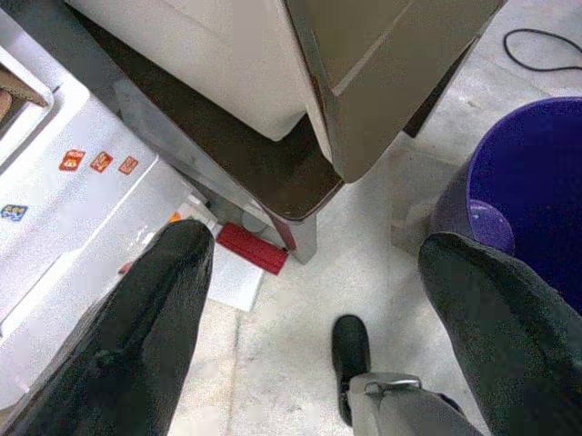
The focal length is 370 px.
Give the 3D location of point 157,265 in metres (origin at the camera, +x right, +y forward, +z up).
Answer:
(-0.028, 0.074, -0.010)

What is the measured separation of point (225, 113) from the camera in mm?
326

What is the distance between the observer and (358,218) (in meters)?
0.714

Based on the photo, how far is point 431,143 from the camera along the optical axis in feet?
2.441

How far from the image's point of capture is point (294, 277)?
69.6cm

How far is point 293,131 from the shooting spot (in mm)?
318

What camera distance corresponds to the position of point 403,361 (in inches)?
25.74

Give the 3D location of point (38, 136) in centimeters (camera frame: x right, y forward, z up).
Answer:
(-20.3, 29.1, 6.4)

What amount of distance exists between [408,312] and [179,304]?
65.8 centimetres

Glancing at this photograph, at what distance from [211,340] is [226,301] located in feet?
0.247

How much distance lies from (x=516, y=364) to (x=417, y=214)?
0.674 m

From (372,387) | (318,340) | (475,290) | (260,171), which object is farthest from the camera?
(318,340)

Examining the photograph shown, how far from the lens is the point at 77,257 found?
0.423 m

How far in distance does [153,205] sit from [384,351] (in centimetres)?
46.2

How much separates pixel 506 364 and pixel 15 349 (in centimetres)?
52.0

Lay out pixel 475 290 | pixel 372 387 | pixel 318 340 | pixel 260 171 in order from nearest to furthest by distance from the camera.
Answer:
1. pixel 475 290
2. pixel 260 171
3. pixel 372 387
4. pixel 318 340

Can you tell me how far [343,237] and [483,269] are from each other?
24.94 inches

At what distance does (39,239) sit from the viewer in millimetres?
359

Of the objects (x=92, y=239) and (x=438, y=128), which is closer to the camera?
(x=92, y=239)

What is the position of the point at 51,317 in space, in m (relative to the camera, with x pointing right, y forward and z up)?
(-0.294, 0.443, -0.120)

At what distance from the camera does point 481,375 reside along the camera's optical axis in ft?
0.254

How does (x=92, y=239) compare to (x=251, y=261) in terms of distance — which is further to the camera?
(x=251, y=261)

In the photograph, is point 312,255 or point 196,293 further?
point 312,255
